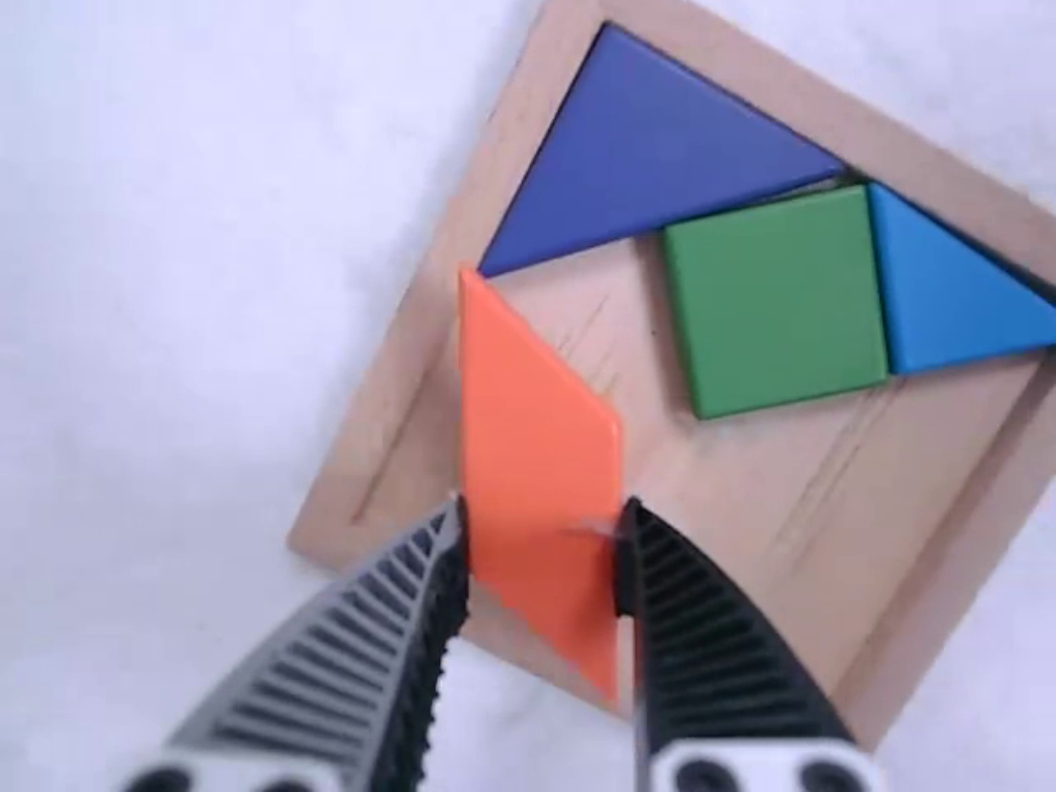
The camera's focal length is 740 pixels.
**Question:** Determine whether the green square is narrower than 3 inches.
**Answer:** Yes.

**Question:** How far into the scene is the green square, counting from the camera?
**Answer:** Looks like 5.4 inches.

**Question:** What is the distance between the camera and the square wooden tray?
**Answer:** About 5.9 inches from the camera.

